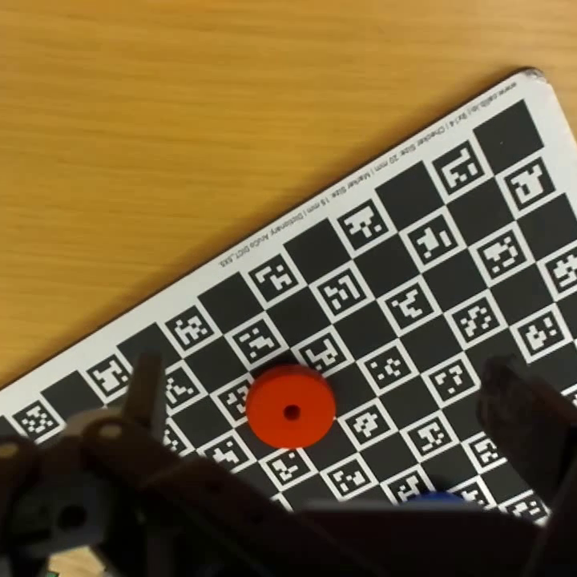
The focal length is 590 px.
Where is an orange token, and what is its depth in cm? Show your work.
Pixel: (292, 403)
Edges: (246, 406), (335, 406)
Apparent span = 335 - 246 = 89 px
Physical span ≈ 3.7 cm
Distance = focal length · physical span / apparent span = 590 · 3.7 / 89 = 24.5 cm
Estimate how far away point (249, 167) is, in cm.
22.2
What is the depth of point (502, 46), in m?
0.208
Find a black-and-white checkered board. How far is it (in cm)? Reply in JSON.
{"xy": [426, 275], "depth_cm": 23.3}
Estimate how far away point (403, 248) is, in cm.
22.9
